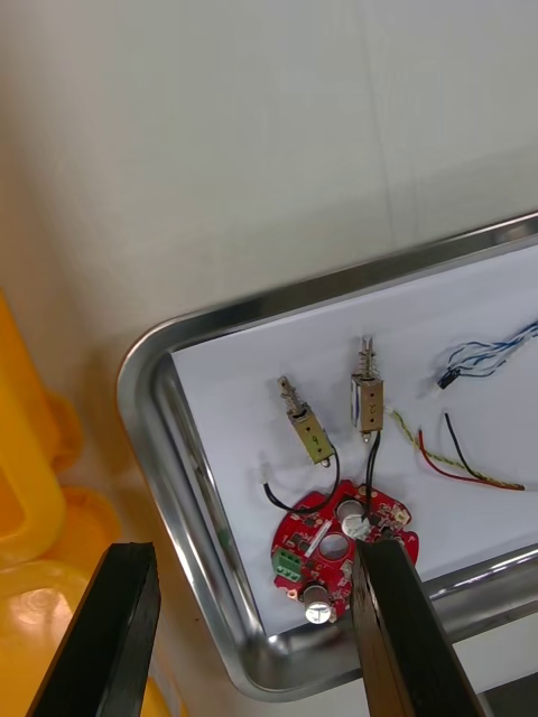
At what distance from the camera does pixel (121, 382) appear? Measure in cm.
approx. 20.2cm

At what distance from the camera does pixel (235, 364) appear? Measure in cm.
approx. 23.6cm

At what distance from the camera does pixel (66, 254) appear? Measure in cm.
approx. 21.2cm

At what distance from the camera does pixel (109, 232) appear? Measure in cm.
approx. 21.2cm

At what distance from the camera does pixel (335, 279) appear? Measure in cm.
approx. 20.4cm

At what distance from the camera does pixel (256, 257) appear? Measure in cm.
approx. 22.6cm

